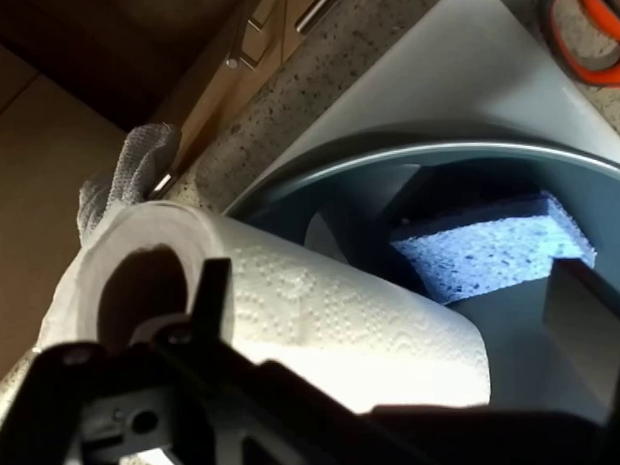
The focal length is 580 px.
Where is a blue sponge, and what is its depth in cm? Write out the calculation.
Position in the image: (481, 249)
Edge pixels: (413, 267), (577, 225)
Size in the image = √((577 - 413)² + (267 - 225)²) = 169 px
Physical size ≈ 10.3 cm
Distance from the camera = focal length × physical size / size in the image = 580 × 10.3 / 169 = 35.3 cm
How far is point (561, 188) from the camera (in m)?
0.33
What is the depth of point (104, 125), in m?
1.17
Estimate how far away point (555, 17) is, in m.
0.32
